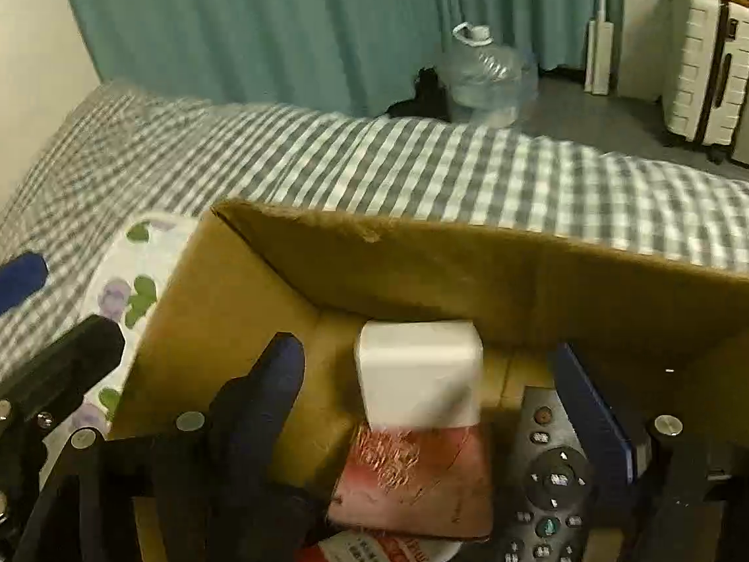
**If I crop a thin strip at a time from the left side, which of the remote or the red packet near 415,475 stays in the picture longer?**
The remote.

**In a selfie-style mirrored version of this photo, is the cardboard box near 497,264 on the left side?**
Yes.

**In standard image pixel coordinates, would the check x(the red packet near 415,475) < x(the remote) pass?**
Yes.

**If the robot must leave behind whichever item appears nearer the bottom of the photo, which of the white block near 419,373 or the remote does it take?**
The white block.

